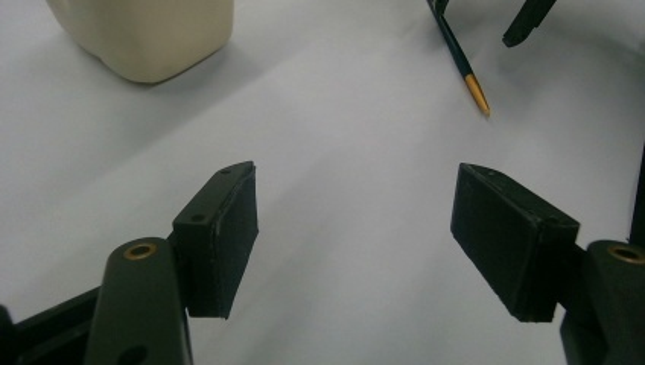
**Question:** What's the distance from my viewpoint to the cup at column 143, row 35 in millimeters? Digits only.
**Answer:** 163

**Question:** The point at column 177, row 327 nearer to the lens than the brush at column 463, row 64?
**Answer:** yes

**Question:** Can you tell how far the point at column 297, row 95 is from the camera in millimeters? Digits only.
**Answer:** 219

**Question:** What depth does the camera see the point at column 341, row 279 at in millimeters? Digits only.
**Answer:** 164

